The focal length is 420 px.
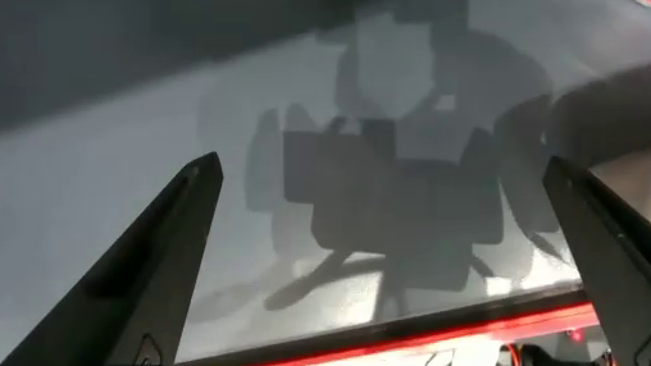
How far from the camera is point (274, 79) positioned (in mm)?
194

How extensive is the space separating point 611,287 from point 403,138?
103 millimetres

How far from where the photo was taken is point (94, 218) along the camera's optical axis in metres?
0.215

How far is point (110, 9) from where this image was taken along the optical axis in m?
0.214

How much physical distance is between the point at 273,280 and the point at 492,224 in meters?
0.098

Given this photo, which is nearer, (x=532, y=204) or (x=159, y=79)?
(x=532, y=204)

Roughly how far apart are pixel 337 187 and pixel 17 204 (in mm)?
168

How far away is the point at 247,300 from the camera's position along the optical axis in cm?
19.4

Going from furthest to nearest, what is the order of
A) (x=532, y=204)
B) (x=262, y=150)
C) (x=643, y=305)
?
(x=262, y=150) > (x=532, y=204) > (x=643, y=305)

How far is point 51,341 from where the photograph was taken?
76mm

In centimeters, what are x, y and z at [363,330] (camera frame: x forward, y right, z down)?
(18.3, 1.7, 6.5)

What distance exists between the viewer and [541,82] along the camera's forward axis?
166mm

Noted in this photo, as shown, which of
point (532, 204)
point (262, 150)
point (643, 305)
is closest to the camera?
point (643, 305)

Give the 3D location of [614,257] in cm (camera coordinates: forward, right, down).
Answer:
(9.1, 6.6, 1.7)

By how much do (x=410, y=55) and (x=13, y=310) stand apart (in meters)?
0.233

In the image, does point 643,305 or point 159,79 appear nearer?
point 643,305

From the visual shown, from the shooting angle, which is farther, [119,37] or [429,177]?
[119,37]

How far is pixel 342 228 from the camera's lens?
0.185 meters

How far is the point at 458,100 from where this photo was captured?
0.175 m

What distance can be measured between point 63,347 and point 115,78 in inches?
6.67

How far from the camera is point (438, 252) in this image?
6.89 inches

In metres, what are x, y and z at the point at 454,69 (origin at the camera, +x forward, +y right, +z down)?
(0.175, 0.055, -0.048)
